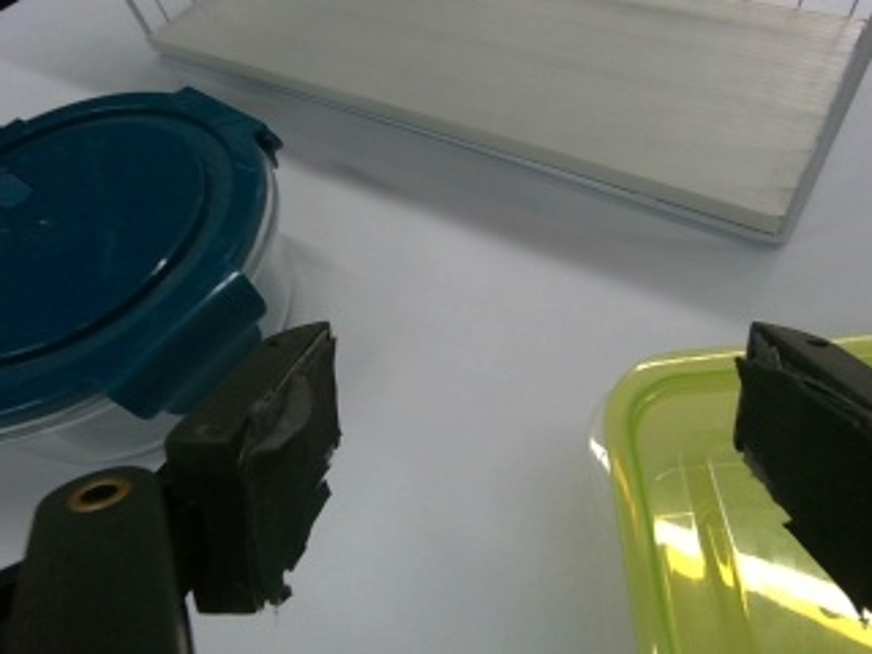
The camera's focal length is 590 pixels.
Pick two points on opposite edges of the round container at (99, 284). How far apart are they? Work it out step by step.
Actual size ≈ 13.7 cm
Opposite edges: (100, 99), (100, 459)
Size in pixels = 459 - 99 = 360 px
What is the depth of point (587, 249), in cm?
25.6
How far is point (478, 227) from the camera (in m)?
0.270
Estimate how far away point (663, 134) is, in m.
0.271
